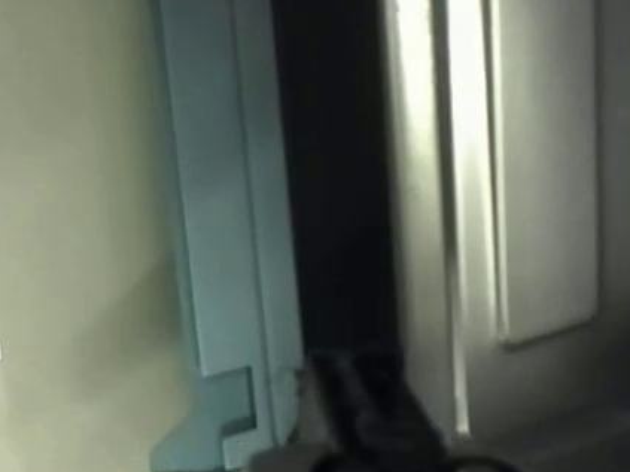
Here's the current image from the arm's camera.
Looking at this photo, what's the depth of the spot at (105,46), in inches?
10.2 inches

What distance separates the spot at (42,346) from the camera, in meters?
0.260 meters

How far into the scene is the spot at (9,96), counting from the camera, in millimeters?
246 millimeters

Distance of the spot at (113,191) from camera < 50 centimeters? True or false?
true

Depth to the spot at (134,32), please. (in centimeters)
26.2 centimeters

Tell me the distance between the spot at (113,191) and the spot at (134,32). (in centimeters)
3.9 centimeters

